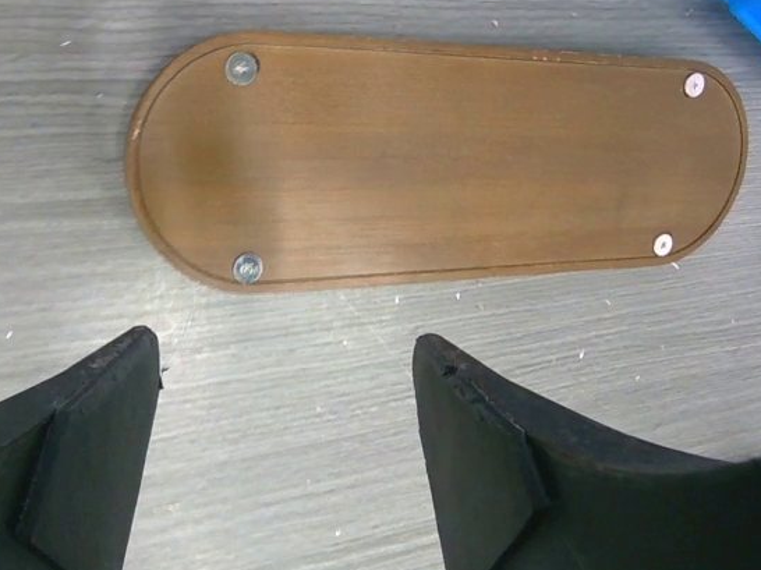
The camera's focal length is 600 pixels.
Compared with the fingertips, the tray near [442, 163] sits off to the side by 6.6 cm to the right.
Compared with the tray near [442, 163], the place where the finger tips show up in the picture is lower.
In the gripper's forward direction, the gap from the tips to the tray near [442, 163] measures 11.7 cm.
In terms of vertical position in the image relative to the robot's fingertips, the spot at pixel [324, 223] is further up.
